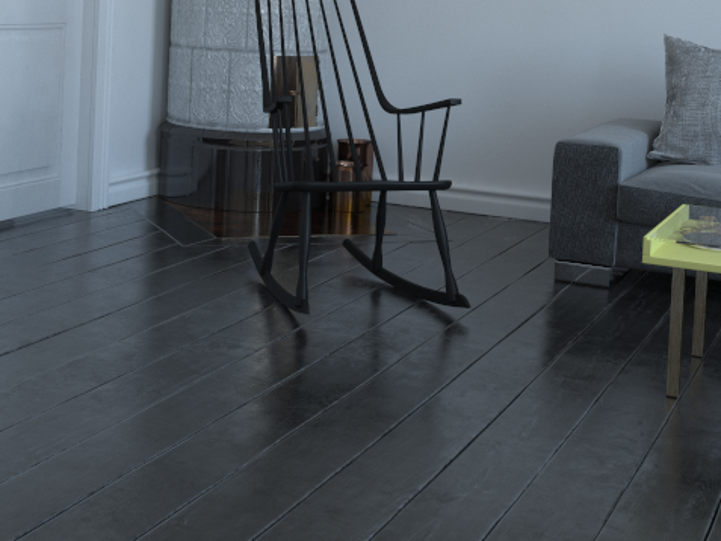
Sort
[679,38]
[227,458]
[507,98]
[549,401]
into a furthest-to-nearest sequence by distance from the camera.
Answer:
[507,98] > [679,38] > [549,401] > [227,458]

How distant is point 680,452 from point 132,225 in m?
2.70

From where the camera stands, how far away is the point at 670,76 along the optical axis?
5.02m

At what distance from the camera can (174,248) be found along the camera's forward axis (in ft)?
15.8

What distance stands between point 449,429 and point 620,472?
0.38m

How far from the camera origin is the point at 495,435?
3085mm

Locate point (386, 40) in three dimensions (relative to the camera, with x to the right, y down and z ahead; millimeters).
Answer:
(123, -1030, 5966)

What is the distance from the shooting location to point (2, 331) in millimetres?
3617

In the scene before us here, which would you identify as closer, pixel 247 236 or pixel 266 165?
pixel 247 236

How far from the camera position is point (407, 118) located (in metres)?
6.00

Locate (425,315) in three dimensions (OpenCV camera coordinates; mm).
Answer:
(191, 127, 4111)

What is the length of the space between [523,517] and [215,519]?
1.90ft

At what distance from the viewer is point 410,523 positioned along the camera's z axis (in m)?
2.58

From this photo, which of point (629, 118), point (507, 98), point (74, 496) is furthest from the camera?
point (507, 98)

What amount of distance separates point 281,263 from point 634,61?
6.13 feet

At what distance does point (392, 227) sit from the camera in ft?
18.0

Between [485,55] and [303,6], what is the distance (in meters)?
0.84

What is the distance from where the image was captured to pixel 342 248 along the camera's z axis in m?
5.02

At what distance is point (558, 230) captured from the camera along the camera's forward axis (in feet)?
15.2

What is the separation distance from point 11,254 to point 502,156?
7.49 feet

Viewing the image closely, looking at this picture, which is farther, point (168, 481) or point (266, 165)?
point (266, 165)

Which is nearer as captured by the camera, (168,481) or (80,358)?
(168,481)

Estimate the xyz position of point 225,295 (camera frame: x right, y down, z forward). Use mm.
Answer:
(-418, 77, 4194)
